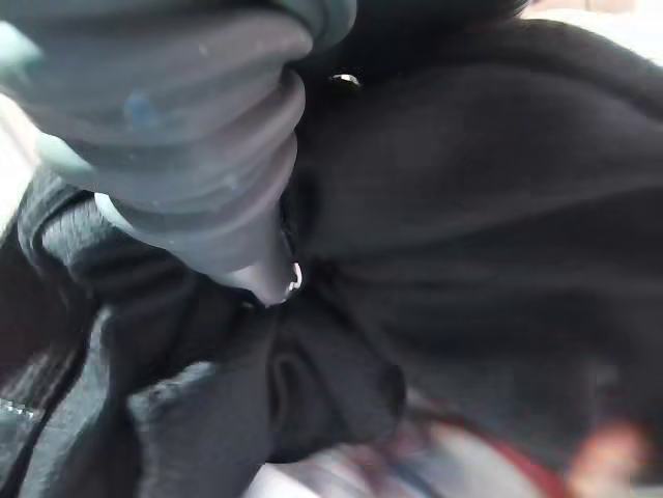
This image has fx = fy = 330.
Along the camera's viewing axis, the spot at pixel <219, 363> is 7.5 cm out.
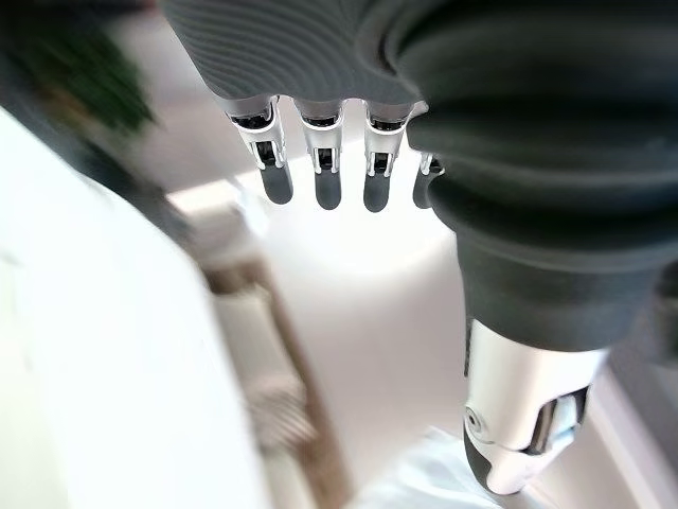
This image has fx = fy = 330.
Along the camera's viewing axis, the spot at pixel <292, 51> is 7.5 cm out.
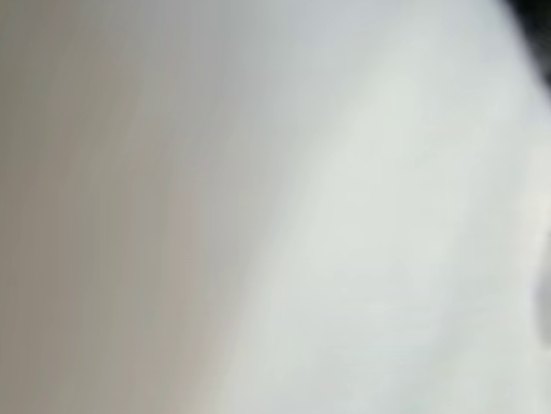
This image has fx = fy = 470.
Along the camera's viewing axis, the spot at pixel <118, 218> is 6.0 cm out.
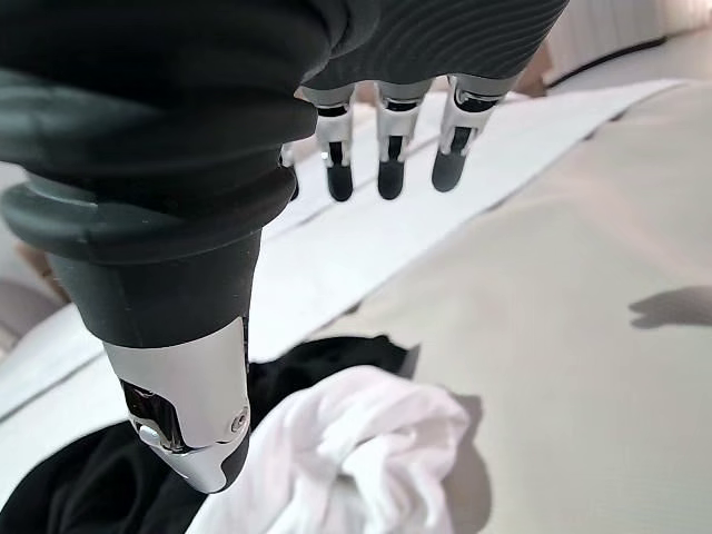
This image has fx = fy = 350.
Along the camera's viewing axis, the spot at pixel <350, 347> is 32.1 cm out.
